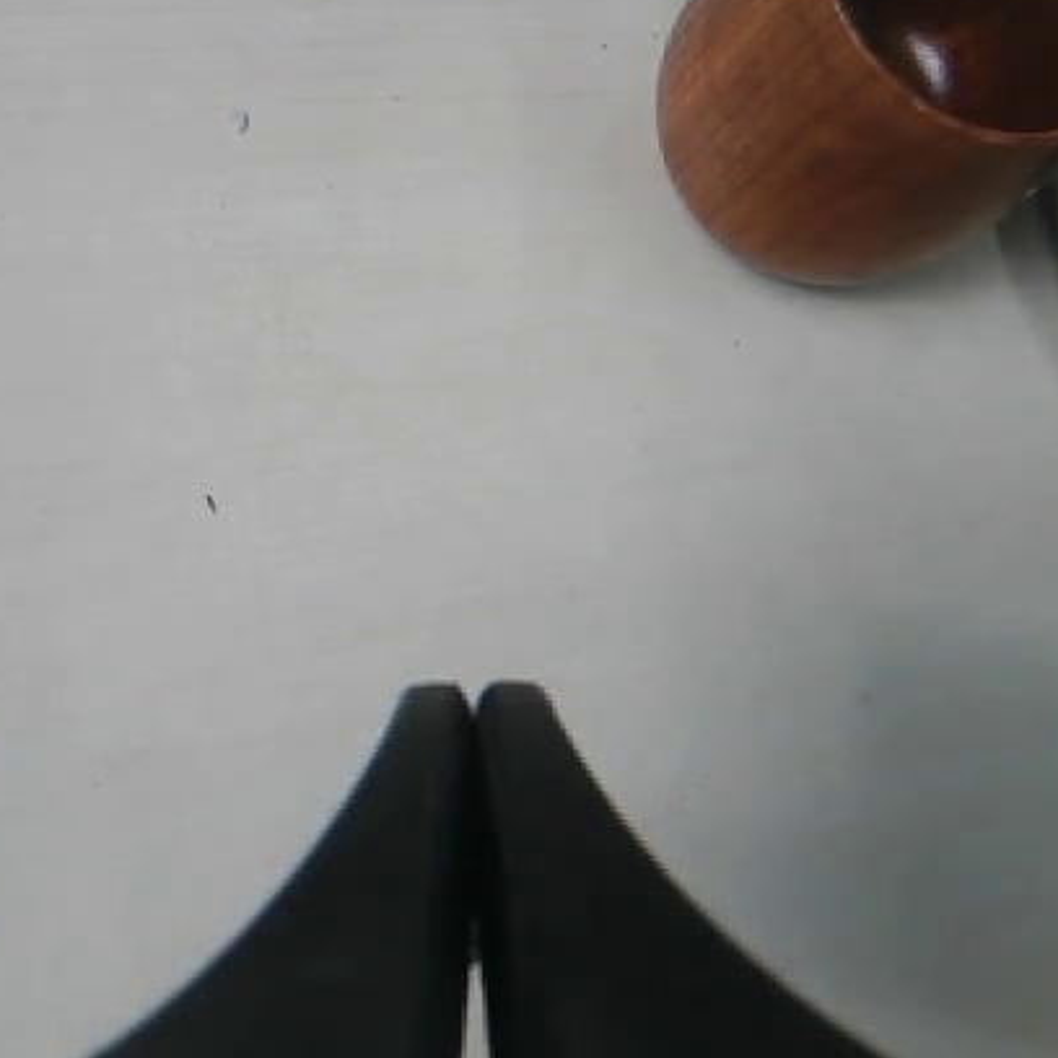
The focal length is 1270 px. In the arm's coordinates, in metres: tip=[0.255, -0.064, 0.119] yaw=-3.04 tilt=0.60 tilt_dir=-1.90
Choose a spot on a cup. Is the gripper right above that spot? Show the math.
Cup: at (820, 60)
Where the gripper would land: (283, 729)
Gap right in the image ≈ 0.078 m
Gap up in the image ≈ 0.111 m
Image right, in the arm's axes = (cos(yaw), sin(yaw)) = (cos(-3.04), sin(-3.04)) = (-0.995, -0.101)
Image up, in the arm's axes = (-sin(yaw), cos(yaw)) = (0.101, -0.995)
Move = gap right × image right + gap up × image up = 0.078 × (-0.995, -0.101) + 0.111 × (0.101, -0.995) = (-0.066, -0.118) m
New position = tip + move = (0.255, -0.064) + (-0.066, -0.118) = (0.189, -0.182) m
Distance to move = √((-0.066)² + (-0.118)²) = 0.135 m
Lined up (within 0.02 m)? 0.135 ≥ 0.02, so no
